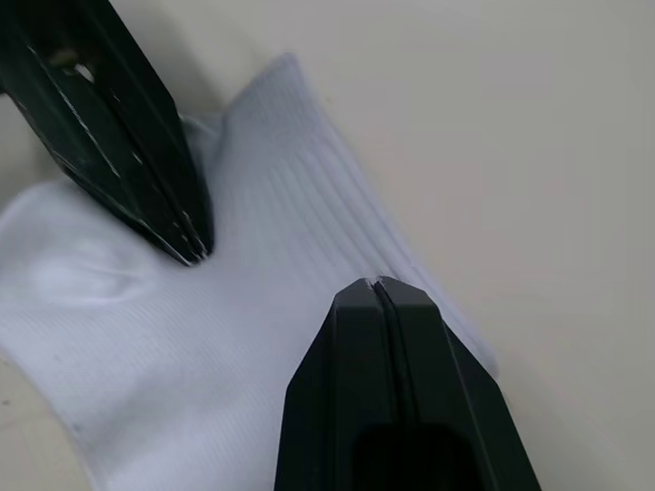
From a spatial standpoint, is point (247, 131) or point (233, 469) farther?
point (247, 131)

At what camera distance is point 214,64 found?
16.4 centimetres

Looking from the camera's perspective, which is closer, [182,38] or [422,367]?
[422,367]

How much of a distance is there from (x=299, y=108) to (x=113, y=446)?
10.0 cm

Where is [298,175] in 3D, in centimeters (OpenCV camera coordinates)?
(-0.8, -1.9, 11.9)

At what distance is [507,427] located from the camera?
6.0cm

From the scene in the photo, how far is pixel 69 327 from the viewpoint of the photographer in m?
0.101

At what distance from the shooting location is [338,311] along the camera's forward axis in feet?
0.239

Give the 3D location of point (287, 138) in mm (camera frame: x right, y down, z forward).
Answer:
(-11, -30, 126)

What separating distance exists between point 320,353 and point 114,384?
5.2cm

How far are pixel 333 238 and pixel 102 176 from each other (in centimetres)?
5.6

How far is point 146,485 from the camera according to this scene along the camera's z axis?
3.37 inches

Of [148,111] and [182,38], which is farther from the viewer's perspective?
[182,38]

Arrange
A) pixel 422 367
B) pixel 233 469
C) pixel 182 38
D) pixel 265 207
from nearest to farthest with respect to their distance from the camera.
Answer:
1. pixel 422 367
2. pixel 233 469
3. pixel 265 207
4. pixel 182 38

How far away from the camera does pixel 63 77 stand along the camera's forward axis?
102mm

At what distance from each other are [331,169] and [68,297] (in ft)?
0.237

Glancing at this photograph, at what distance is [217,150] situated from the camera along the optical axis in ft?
0.414

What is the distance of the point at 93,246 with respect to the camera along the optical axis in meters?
0.110

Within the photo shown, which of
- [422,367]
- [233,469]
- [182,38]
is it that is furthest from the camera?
[182,38]

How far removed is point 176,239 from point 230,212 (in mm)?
18

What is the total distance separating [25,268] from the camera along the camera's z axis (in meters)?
0.105

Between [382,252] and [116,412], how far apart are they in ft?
0.222

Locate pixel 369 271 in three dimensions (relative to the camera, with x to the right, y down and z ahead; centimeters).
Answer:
(1.0, 0.6, 10.5)
